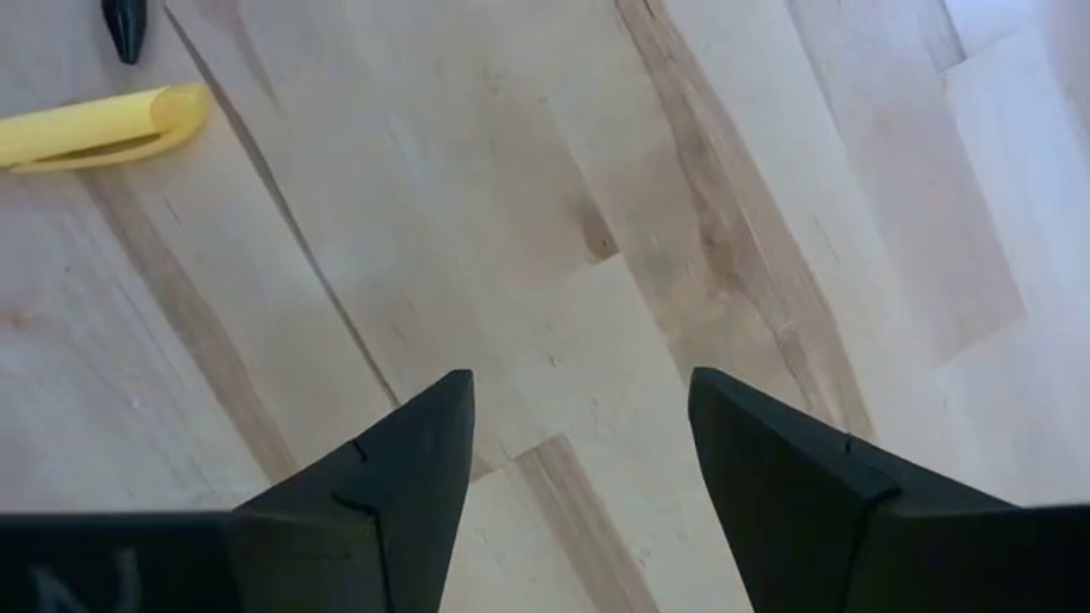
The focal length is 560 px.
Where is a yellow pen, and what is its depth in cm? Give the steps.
Position in the image: (103, 126)
Endpoints: (99, 99), (112, 164)
Size in pixels = √((112 - 99)² + (164 - 99)²) = 66 px
True size ≈ 1.7 cm
Distance from the camera = focal length · true size / size in pixels = 560 · 1.7 / 66 = 14.4 cm
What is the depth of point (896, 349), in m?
0.201
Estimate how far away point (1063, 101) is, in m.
0.202
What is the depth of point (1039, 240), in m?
0.206
